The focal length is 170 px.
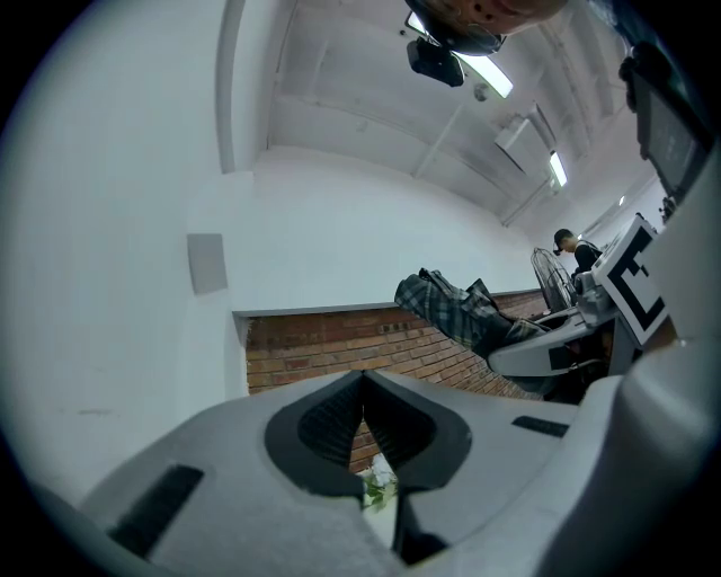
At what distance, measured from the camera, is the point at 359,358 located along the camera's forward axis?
818mm

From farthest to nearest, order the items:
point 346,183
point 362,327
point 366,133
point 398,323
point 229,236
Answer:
point 366,133 > point 346,183 > point 398,323 > point 362,327 > point 229,236

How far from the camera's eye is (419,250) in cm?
116.7

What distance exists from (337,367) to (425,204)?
1.71 metres

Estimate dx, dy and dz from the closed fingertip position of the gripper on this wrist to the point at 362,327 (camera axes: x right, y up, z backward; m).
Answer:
(-0.005, -0.174, -0.798)

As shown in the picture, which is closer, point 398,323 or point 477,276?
point 398,323

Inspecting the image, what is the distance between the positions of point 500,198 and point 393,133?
8.567 feet

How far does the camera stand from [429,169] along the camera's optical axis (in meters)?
1.94

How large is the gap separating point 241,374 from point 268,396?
756mm

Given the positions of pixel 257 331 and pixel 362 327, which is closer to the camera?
pixel 257 331

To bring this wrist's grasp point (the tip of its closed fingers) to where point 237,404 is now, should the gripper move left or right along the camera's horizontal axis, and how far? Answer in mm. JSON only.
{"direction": "left", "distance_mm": 65}

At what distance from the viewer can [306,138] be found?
1349mm

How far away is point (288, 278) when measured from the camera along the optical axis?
28.79 inches

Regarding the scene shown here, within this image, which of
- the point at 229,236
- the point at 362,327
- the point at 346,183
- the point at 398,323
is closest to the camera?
the point at 229,236

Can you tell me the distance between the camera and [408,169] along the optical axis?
1899mm

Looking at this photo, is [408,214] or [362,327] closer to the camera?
[362,327]

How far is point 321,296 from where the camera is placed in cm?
74.9

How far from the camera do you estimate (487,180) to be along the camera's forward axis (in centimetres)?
217.9

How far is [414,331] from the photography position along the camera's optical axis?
3.297ft

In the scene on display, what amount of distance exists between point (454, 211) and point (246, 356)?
8.039 ft

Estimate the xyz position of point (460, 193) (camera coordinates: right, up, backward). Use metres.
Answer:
(1.623, 1.527, -2.361)

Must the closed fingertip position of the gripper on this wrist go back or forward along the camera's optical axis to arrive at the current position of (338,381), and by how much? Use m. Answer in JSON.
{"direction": "back", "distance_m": 0.019}

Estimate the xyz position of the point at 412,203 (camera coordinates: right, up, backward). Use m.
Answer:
(0.503, 0.810, -1.532)

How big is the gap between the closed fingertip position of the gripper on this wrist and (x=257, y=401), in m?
0.07

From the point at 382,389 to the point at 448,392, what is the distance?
0.115 feet

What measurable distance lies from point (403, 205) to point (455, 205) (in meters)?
1.14

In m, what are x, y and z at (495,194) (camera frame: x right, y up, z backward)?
(2.489, 1.709, -2.451)
